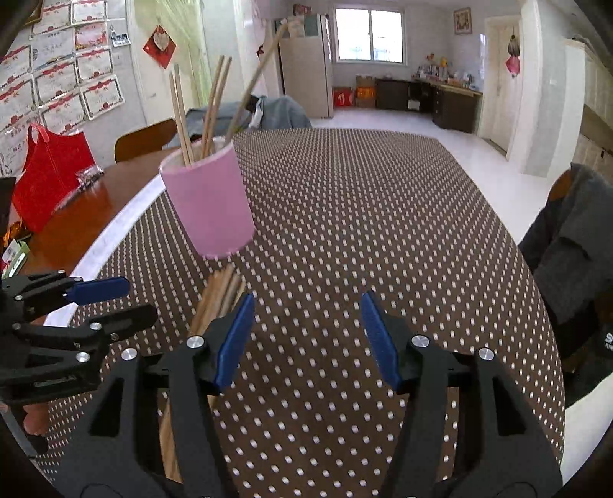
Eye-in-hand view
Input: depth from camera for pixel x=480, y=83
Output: Around 2112 millimeters.
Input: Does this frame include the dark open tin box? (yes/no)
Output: no
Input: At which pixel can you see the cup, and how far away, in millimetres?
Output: x=208, y=203, 210 millimeters
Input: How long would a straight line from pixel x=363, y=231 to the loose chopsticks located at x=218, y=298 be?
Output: Best guess: 174 millimeters.
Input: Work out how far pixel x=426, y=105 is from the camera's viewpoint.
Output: 3374 millimeters.
